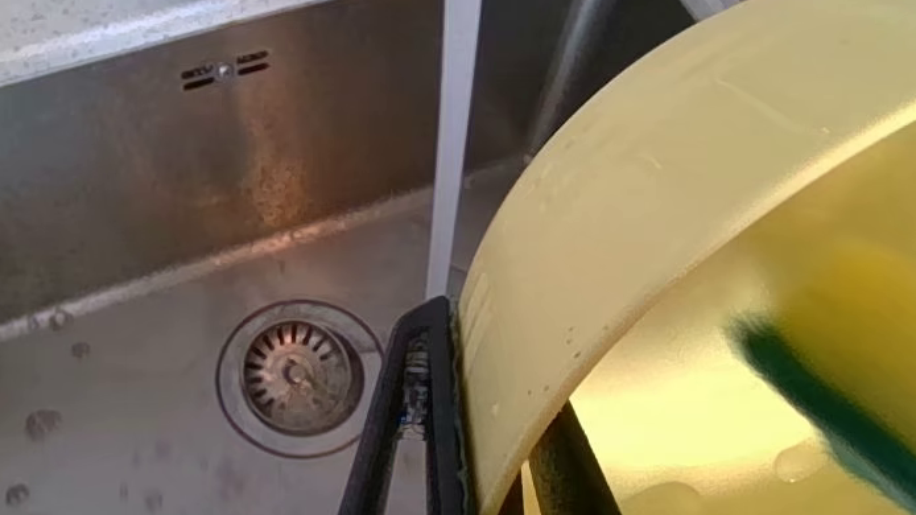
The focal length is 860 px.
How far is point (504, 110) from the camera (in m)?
0.586
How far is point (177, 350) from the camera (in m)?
0.595
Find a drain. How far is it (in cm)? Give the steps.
Position in the image: (301, 353)
Opposite edges: (272, 452), (318, 301)
Apparent size = √((318 - 272)² + (452 - 301)²) = 158 px
Actual size ≈ 11.3 cm
Distance from the camera = focal length × actual size / apparent size = 860 × 11.3 / 158 = 61.5 cm
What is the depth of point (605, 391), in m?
0.168
